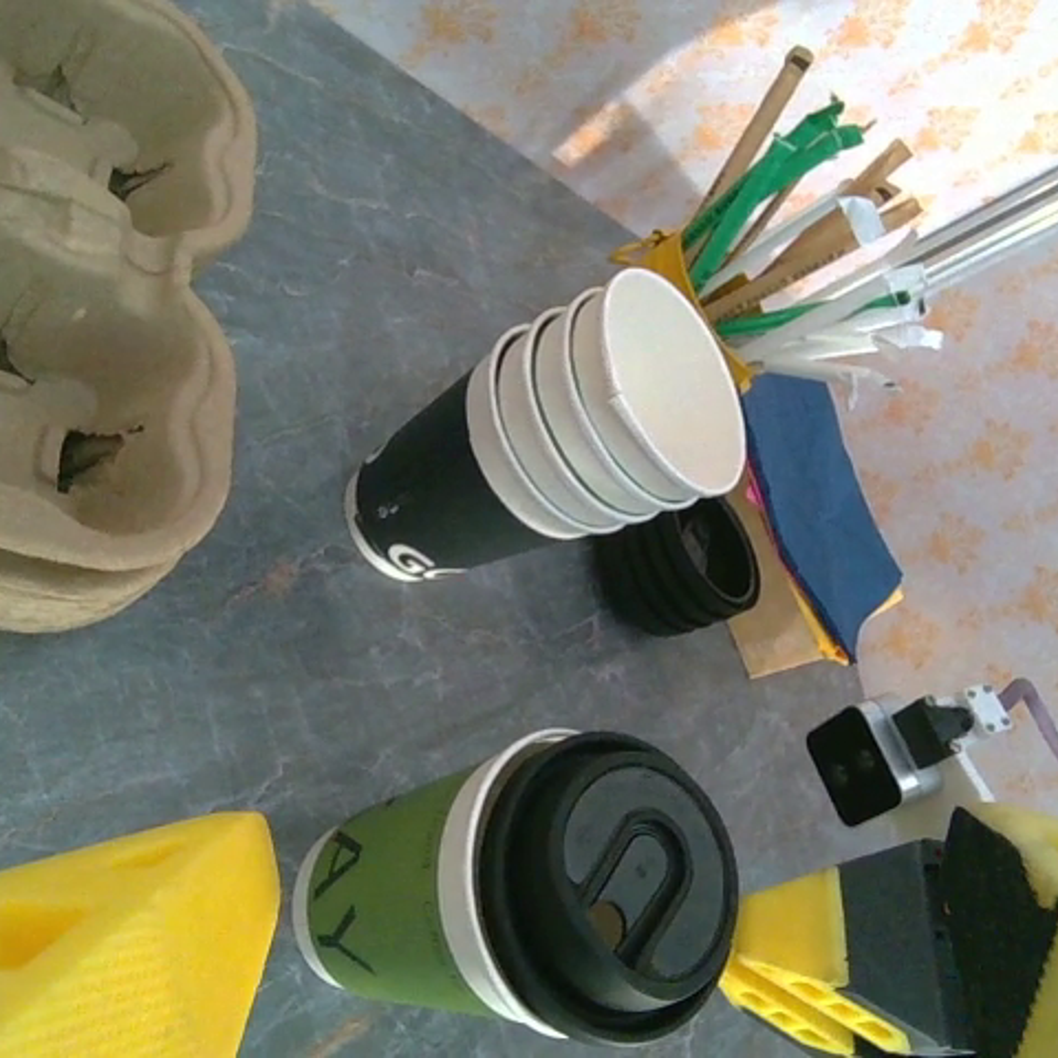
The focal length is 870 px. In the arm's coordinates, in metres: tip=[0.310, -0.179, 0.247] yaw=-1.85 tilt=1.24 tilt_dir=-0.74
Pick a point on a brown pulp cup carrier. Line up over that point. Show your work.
Brown pulp cup carrier: pixel (80, 131)
Spot straight below the gripper: left of the image
Offset right in the image ≈ -0.052 m, ignoring height (the point only appears right of the landing spot because of the viewpoint)
Offset up in the image ≈ 0.264 m
Image right, in the arm's axes = (cos(yaw), sin(yaw)) = (cos(-1.85), sin(-1.85)) = (-0.276, -0.961)
Image up, in the arm's axes = (-sin(yaw), cos(yaw)) = (0.961, -0.276)
Move = offset right · image right + offset up · image up = -0.052 · (-0.276, -0.961) + 0.264 · (0.961, -0.276) = (0.268, -0.023) m
Goal = tip + move = (0.310, -0.179) + (0.268, -0.023) = (0.578, -0.202) m
Distance to move = √(0.268² + (-0.023)²) = 0.269 m
Lined up before moving (within 0.02 m)? 0.269 ≥ 0.02, so no
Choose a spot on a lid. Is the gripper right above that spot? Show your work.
Lid: pixel (609, 871)
Spot straight below the gripper: left of the image
Offset right in the image ≈ 0.121 m
Offset up in the image ≈ 0.027 m
Image right, in the arm's axes = (cos(yaw), sin(yaw)) = (cos(-1.85), sin(-1.85)) = (-0.276, -0.961)
Image up, in the arm's axes = (-sin(yaw), cos(yaw)) = (0.961, -0.276)
Move = offset right · image right + offset up · image up = 0.121 · (-0.276, -0.961) + 0.027 · (0.961, -0.276) = (-0.007, -0.124) m
Goal = tip + move = (0.310, -0.179) + (-0.007, -0.124) = (0.303, -0.303) m
Distance to move = √((-0.007)² + (-0.124)²) = 0.124 m
Lined up (within 0.02 m)? 0.124 ≥ 0.02, so no
